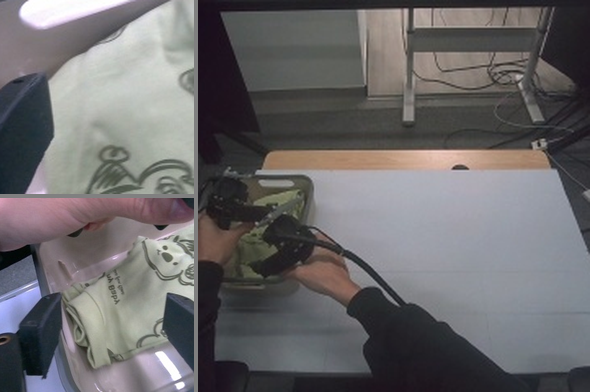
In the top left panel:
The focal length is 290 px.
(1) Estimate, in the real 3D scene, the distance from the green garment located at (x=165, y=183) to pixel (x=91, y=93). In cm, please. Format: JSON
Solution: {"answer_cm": 6.2}
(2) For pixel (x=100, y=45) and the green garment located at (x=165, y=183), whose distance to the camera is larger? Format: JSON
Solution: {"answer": "pixel (x=100, y=45)"}
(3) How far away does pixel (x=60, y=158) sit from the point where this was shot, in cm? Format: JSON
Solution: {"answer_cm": 15.2}
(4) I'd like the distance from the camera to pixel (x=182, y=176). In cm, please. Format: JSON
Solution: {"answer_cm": 14.4}
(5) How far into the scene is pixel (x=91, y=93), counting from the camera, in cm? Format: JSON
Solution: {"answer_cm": 15.9}
